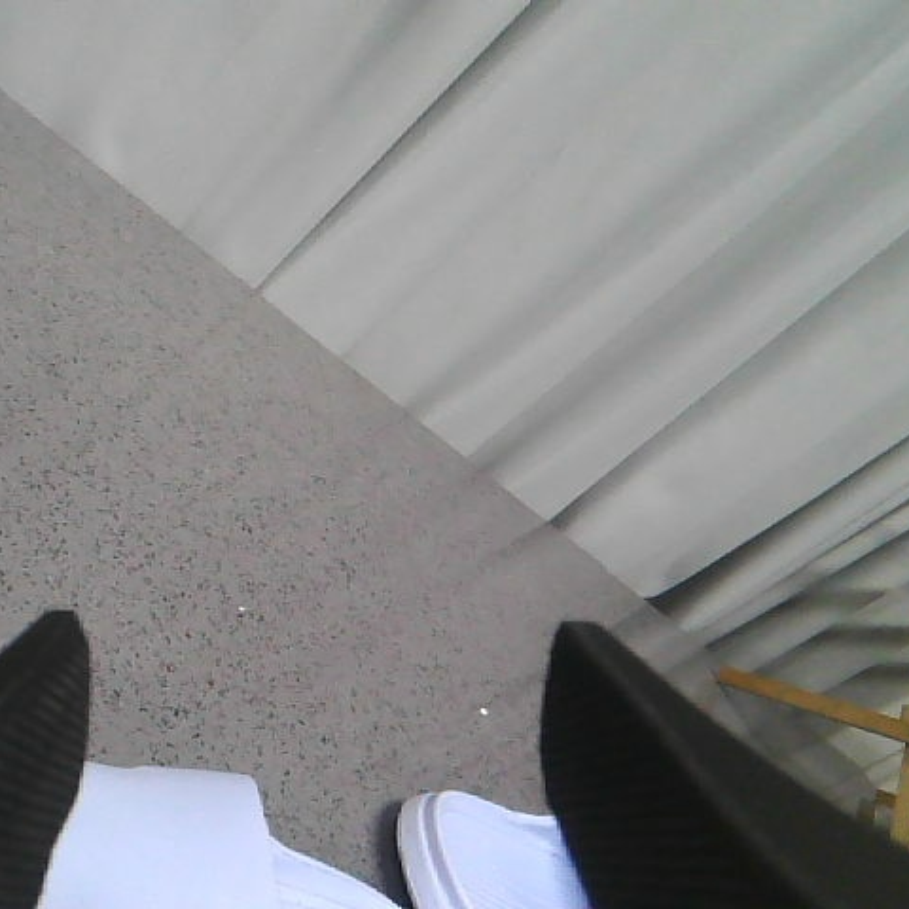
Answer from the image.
Q1. how much do we translate the arm in the plane at right angles to the fingers to target the slipper @ (474, 853)
A1. Right: 0.063 m, down: 0.226 m.

Q2. The slipper @ (474, 853): how far in front of the fingers, along the direction the hand points?
A2. ~0.196 m.

